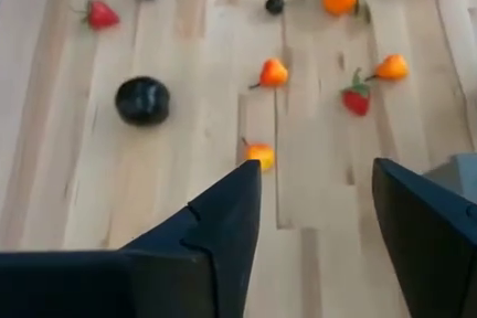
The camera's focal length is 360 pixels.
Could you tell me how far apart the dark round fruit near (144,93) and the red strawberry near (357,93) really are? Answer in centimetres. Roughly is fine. roughly 23 cm
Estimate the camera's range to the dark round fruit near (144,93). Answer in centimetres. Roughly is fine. Somewhere near 38 cm.
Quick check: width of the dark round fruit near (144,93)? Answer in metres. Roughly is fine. Probably around 0.06 m.
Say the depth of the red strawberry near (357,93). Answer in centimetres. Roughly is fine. Maybe 41 cm.
